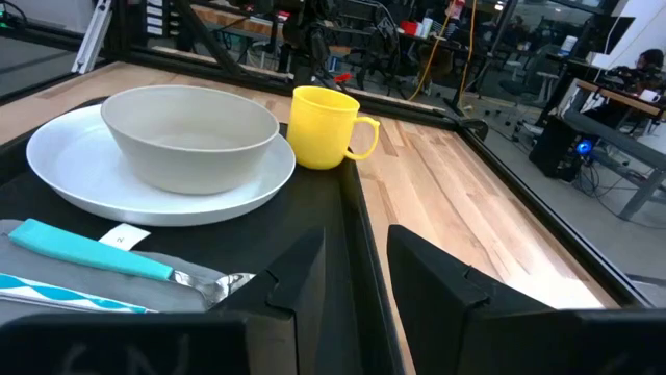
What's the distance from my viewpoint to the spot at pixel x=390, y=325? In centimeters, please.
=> 24.2 cm
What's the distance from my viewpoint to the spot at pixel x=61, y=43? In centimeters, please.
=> 65.5 cm
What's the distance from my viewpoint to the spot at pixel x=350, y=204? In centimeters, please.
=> 38.8 cm
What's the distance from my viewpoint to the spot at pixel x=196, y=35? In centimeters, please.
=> 66.2 cm
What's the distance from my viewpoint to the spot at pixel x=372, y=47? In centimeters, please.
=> 79.1 cm
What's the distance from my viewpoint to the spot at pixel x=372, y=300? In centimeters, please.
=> 26.6 cm
